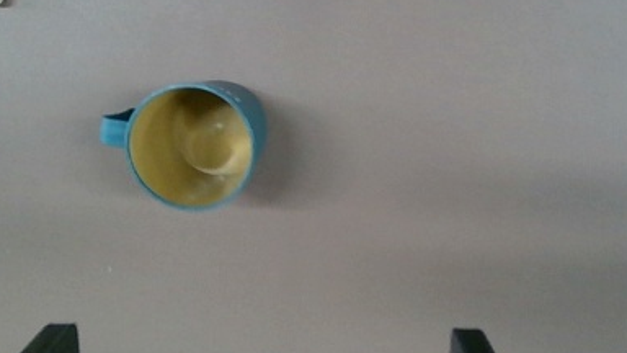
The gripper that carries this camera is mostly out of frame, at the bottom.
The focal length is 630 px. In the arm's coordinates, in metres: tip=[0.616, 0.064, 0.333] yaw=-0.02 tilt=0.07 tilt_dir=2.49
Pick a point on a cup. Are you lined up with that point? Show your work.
Cup: at (195, 138)
Going straight down, the gripper lands at: (319, 158)
Gap right in the image ~ -0.097 m
Gap up in the image ~ 0.016 m
Image right, in the arm's axes = (cos(yaw), sin(yaw)) = (cos(-0.02), sin(-0.02)) = (1.000, -0.020)
Image up, in the arm's axes = (-sin(yaw), cos(yaw)) = (0.020, 1.000)
Move = gap right * image right + gap up * image up = -0.097 * (1.000, -0.020) + 0.016 * (0.020, 1.000) = (-0.097, 0.018) m
Goal = tip + move = (0.616, 0.064) + (-0.097, 0.018) = (0.519, 0.082) m
Distance to move = sqrt((-0.097)**2 + 0.018**2) = 0.099 m
Lined up (within 0.02 m)? 0.099 >= 0.02, so no
